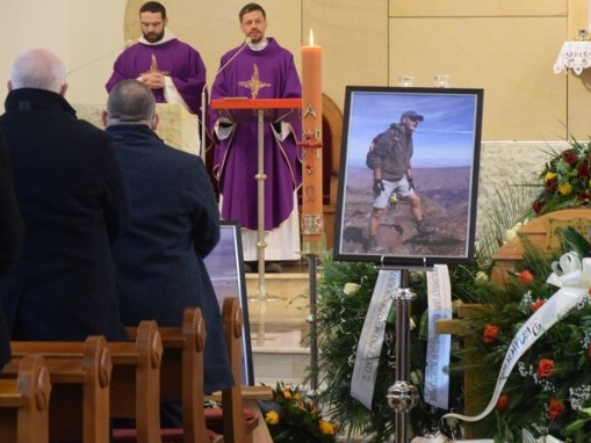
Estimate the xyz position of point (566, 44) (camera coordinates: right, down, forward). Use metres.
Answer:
(2.20, -1.44, 15.08)

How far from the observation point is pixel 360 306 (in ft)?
24.0

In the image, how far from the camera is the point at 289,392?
24.9ft

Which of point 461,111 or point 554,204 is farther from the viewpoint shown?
point 554,204

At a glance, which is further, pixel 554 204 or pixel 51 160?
pixel 554 204

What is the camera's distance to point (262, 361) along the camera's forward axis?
31.0ft

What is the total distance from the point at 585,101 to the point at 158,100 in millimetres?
3905

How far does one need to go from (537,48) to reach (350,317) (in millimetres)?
8961

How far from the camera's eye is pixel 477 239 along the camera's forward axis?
27.0ft

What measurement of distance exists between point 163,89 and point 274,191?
3.72 ft

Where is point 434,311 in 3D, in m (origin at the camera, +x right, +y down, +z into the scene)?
(0.48, 0.31, 6.40)

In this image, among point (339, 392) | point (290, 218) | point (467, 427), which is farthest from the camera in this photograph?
point (290, 218)

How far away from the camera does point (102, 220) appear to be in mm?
5832

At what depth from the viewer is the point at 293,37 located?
15909 millimetres

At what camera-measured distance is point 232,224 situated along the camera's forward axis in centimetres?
807

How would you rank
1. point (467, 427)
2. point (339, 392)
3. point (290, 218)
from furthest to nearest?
point (290, 218)
point (339, 392)
point (467, 427)

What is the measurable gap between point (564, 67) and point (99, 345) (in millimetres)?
11138

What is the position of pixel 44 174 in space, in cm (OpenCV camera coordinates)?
(-77, -14, 569)

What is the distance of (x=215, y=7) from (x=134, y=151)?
9716 mm

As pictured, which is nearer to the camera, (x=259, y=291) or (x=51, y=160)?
(x=51, y=160)

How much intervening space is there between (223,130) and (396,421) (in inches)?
321

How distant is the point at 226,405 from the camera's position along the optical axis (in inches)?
256

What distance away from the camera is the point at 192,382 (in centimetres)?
588
